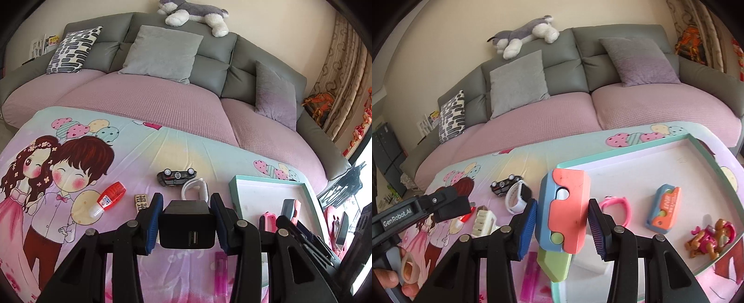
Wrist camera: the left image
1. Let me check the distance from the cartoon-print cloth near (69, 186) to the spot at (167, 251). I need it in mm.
The distance is about 204 mm.
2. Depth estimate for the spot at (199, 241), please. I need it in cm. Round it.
Somewhere near 9 cm.
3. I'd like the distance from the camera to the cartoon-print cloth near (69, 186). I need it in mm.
Approximately 194 mm.
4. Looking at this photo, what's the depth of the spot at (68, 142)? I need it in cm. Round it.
It's roughly 24 cm from the lens.
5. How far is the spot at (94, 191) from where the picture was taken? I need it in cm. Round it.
Looks like 21 cm.
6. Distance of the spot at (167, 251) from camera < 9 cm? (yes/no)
no
